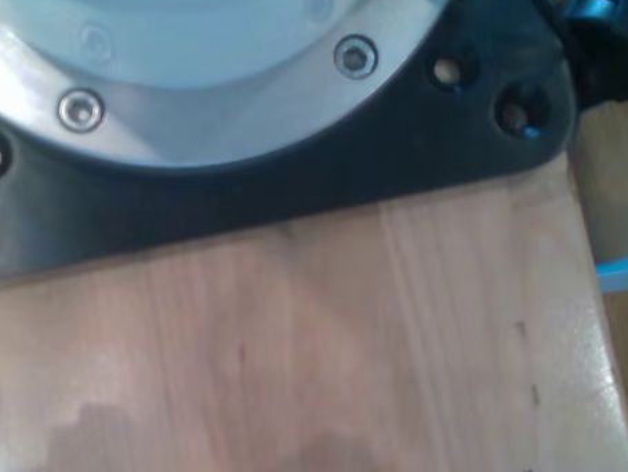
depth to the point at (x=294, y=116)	16 cm.
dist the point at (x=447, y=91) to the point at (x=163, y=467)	9 cm.
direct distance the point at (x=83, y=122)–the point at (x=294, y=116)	4 cm.
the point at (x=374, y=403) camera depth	18 cm.
